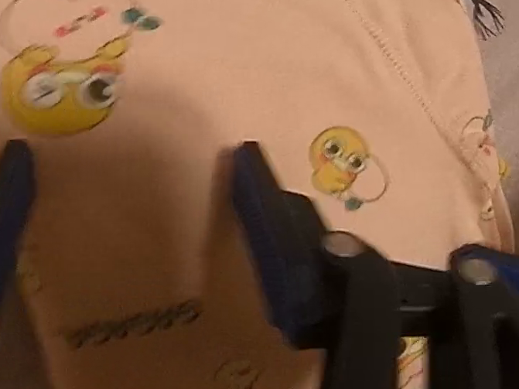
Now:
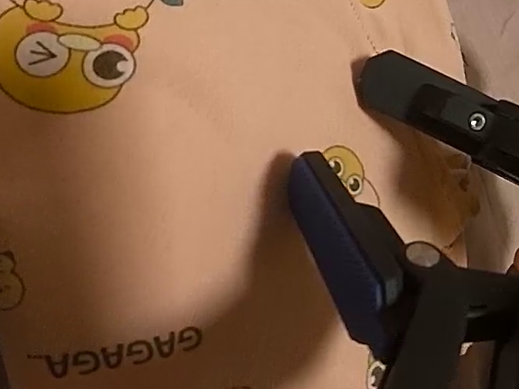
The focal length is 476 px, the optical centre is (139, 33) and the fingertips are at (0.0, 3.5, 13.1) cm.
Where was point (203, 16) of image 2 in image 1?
[183, 32]
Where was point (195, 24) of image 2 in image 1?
[175, 41]
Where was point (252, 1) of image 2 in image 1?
[231, 9]
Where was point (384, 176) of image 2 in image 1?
[392, 149]
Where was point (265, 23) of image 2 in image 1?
[246, 27]
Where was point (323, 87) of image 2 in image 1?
[314, 74]
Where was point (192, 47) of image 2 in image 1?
[174, 62]
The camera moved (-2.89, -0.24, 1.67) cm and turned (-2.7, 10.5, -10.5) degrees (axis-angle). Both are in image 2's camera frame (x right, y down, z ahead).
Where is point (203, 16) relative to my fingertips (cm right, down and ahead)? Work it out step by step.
Match in image 1: (183, 32)
Lens distortion: small
With the camera's turn undone = (183, 32) rotated by (2.7, -10.5, 10.5) degrees = (98, 10)
Parallax in x = 98 - 203 = -105 px
Pixels from centre = 98 - 139 = -41 px
Depth = (focal length × move right - pixels from centre × move ahead) / parallax = (476 × (-2.89) - (-41) × 1.67) / (-105) = (-1375.64 - (-68.47)) / (-105) = -1307.17 / (-105) = 12.4 cm
Right of the camera = (x - centre x) × depth / focal length = (203 - 139) × 12.4 / 476 = 1.7 cm
Down from the camera = (y - centre y) × depth / focal length = (16 - 33) × 12.4 / 476 = -0.4 cm
From the fingertips = (right, down, depth) - fingertips = (1.7, -0.4, 12.4) - (0.0, 3.5, 13.1) = (1.7, -3.9, -0.7) cm
Between the fingers? no
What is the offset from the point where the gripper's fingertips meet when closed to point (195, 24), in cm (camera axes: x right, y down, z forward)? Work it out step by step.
Match in image 1: (175, 41)
Lens distortion: small
With the camera's turn undone = (175, 41) rotated by (2.7, -10.5, 10.5) degrees = (88, 17)
Parallax in x = 88 - 195 = -107 px
Pixels from centre = 88 - 139 = -51 px
Depth = (focal length × move right - pixels from centre × move ahead) / parallax = (476 × (-2.89) - (-51) × 1.67) / (-107) = (-1375.64 - (-85.17)) / (-107) = -1290.47 / (-107) = 12.1 cm
Right of the camera = (x - centre x) × depth / focal length = (195 - 139) × 12.1 / 476 = 1.4 cm
Down from the camera = (y - centre y) × depth / focal length = (24 - 33) × 12.1 / 476 = -0.2 cm
From the fingertips = (right, down, depth) - fingertips = (1.4, -0.2, 12.1) - (0.0, 3.5, 13.1) = (1.4, -3.7, -1.0) cm
Between the fingers? no
